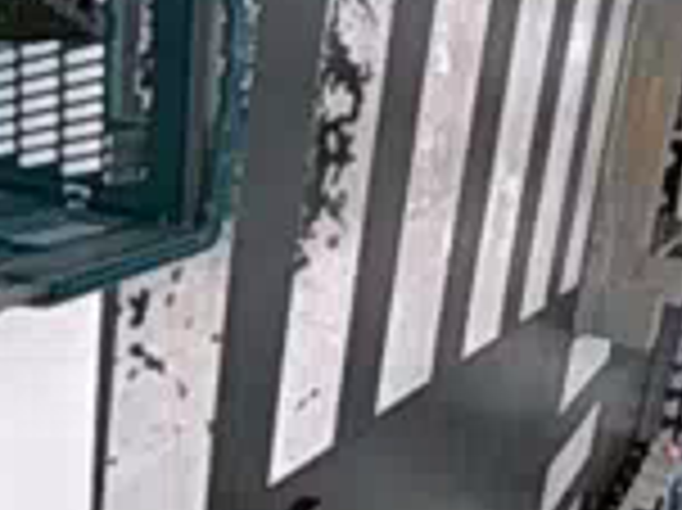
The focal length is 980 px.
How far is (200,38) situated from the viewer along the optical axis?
0.468 m

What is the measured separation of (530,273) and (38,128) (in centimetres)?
463.6

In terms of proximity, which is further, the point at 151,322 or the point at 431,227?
the point at 431,227

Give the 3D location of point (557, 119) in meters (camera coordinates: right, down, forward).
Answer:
(1.100, -0.680, 4.886)

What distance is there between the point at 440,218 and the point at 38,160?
122.11 inches

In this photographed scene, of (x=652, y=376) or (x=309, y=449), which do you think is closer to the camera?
(x=309, y=449)

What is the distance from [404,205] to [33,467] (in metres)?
2.645

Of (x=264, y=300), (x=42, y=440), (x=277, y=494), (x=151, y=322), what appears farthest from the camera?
(x=277, y=494)

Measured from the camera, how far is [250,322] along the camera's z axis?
246.4 cm

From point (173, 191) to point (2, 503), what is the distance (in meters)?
0.264

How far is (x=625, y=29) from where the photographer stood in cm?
602.3

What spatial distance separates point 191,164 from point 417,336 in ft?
10.484

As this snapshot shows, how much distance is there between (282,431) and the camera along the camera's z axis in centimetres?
273.9

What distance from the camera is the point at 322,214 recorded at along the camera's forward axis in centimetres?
270.6

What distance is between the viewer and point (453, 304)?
3.949 meters

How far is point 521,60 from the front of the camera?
4126 millimetres

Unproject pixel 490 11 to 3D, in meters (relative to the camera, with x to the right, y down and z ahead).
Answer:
(0.559, -0.895, 3.629)

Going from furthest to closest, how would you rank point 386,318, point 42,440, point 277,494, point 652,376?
point 652,376 > point 386,318 > point 277,494 > point 42,440

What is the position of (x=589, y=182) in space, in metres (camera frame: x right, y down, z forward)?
(1.543, -0.446, 5.951)

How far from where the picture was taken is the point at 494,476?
5.257 meters

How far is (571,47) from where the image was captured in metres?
4.835

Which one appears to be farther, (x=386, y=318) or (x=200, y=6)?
(x=386, y=318)
